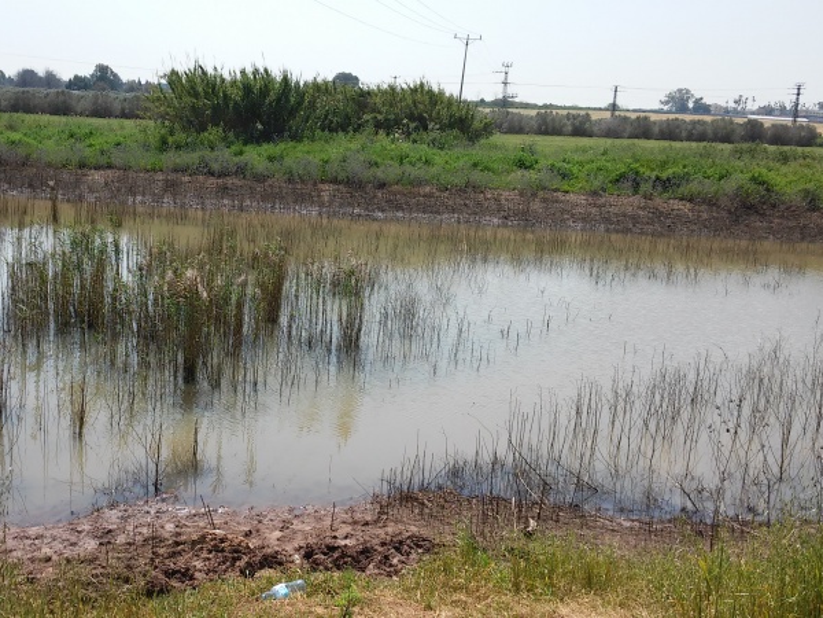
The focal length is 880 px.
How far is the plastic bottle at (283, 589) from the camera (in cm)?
468.8
